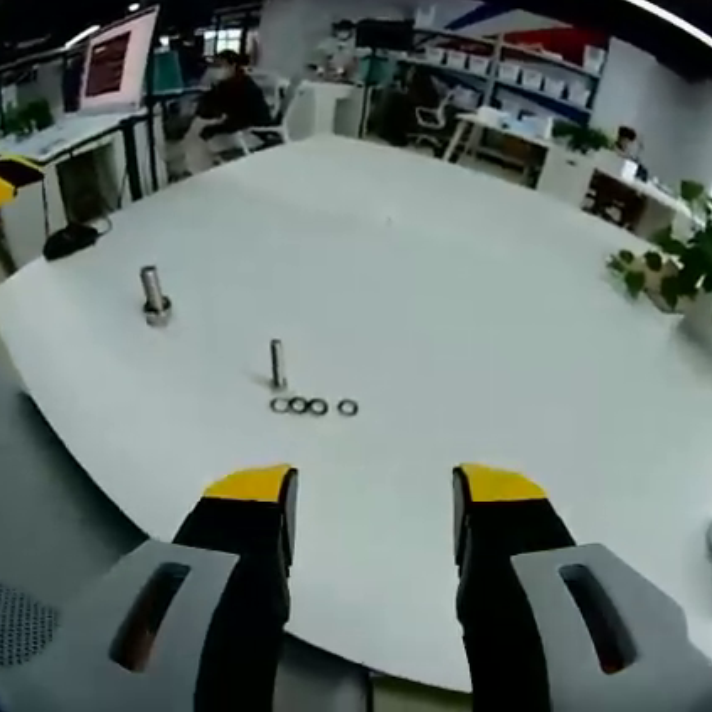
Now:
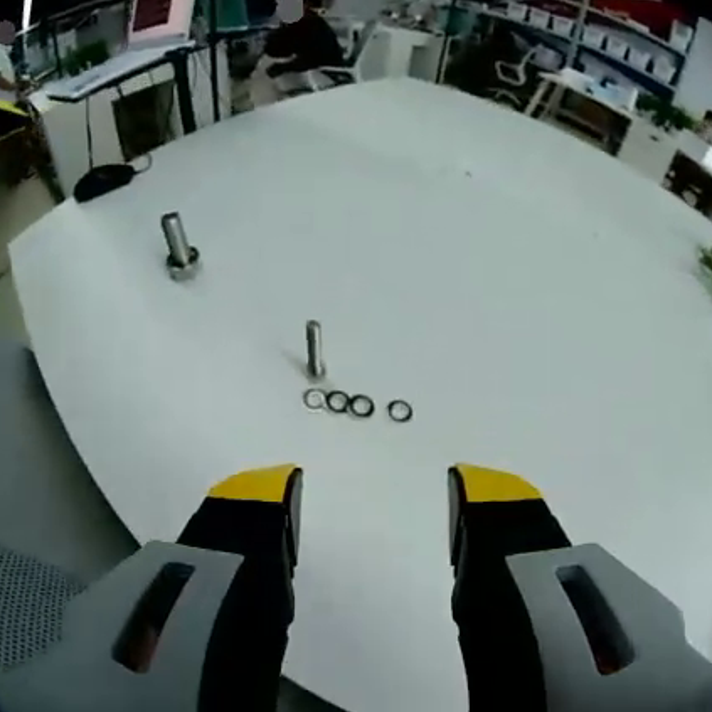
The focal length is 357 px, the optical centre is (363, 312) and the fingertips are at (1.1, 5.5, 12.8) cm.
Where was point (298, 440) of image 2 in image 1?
[270, 438]
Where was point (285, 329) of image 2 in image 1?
[249, 355]
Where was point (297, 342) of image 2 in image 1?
[261, 362]
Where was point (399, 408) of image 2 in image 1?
[347, 405]
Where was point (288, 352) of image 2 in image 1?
[254, 373]
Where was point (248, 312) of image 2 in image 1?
[217, 345]
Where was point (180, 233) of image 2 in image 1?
[156, 283]
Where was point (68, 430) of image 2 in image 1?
[66, 445]
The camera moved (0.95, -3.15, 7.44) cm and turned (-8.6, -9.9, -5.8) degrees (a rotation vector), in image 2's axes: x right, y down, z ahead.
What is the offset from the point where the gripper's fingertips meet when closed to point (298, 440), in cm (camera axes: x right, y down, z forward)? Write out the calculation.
In image 1: (270, 438)
Lens distortion: small
Without the rotation = (270, 438) rotated by (8.6, 9.9, 5.8) degrees = (327, 371)
Shift in y = 371 - 440 = -69 px
Pixels from centre = 371 - 312 = 59 px
Depth = (focal length × move down - pixels from centre × move ahead) / shift = (357 × (-3.15) - 59 × 7.44) / (-69) = (-1124.55 - 438.96) / (-69) = -1563.51 / (-69) = 22.7 cm
Right of the camera ≈ -4.3 cm
Down from the camera ≈ 8.6 cm
Offset = (right, down, depth) - fingertips = (-4.3, 8.6, 22.7) - (1.1, 5.5, 12.8) = (-5.4, 3.1, 9.9) cm
Between the fingers? no
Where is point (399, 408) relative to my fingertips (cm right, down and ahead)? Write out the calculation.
In image 1: (347, 405)
Lens distortion: small
Without the rotation = (347, 405) rotated by (8.6, 9.9, 5.8) degrees = (402, 351)
Shift in y = 351 - 408 = -57 px
Pixels from centre = 351 - 312 = 39 px
Depth = (focal length × move down - pixels from centre × move ahead) / shift = (357 × (-3.15) - 39 × 7.44) / (-57) = (-1124.55 - 290.16) / (-57) = -1414.71 / (-57) = 24.8 cm
Right of the camera ≈ 2.6 cm
Down from the camera ≈ 6.9 cm
Offset = (right, down, depth) - fingertips = (2.6, 6.9, 24.8) - (1.1, 5.5, 12.8) = (1.5, 1.4, 12.0) cm
Between the fingers? no
